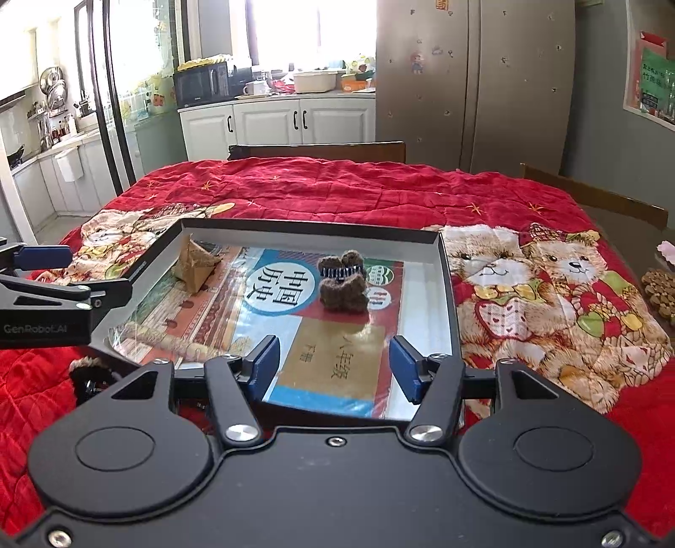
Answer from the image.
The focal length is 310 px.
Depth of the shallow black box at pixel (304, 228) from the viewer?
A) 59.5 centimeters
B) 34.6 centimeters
B
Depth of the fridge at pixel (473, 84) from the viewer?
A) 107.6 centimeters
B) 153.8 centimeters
A
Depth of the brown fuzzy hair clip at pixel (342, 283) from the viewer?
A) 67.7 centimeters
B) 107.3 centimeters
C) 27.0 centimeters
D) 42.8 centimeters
C
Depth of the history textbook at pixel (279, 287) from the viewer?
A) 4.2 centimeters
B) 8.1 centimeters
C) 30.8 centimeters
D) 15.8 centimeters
C
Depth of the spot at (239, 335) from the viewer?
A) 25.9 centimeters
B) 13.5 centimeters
A
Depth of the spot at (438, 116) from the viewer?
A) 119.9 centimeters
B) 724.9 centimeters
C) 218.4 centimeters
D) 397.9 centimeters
A
